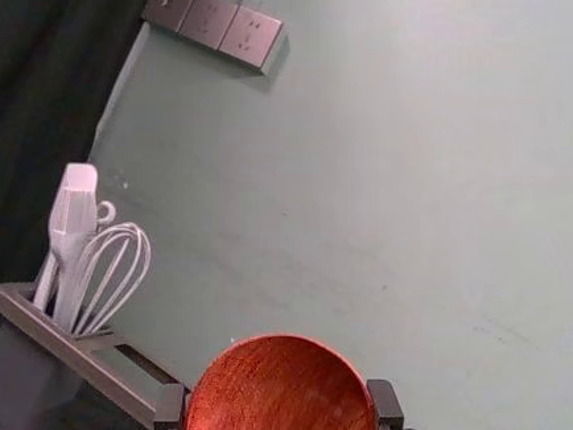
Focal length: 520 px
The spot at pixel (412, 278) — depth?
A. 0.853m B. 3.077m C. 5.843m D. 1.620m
A
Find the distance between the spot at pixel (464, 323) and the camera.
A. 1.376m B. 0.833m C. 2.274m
B
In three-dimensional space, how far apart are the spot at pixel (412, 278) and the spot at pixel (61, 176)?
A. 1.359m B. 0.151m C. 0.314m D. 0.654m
D
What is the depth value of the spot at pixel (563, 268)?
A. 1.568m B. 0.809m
B
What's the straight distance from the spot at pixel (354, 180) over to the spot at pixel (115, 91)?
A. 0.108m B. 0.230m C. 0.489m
C
